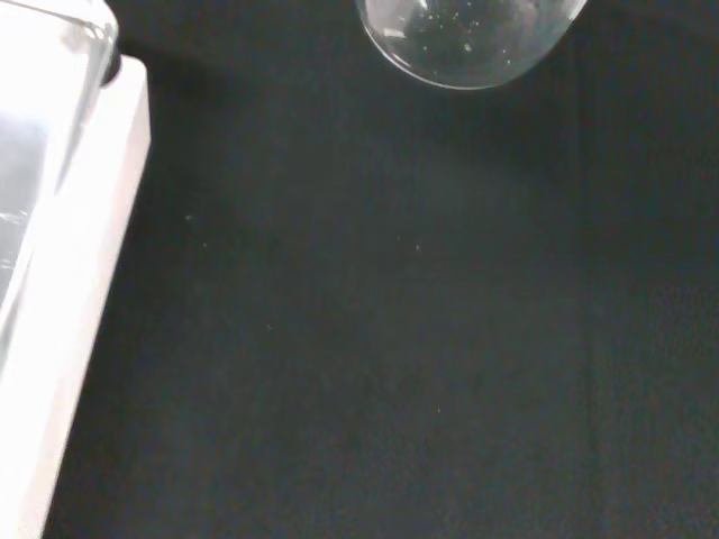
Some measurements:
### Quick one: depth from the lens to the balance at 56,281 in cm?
21.6 centimeters, roughly.

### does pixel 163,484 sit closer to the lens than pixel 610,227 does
yes

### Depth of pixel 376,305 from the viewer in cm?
Roughly 30.9 centimeters.

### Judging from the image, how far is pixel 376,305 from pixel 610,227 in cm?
14.3 centimeters or so.

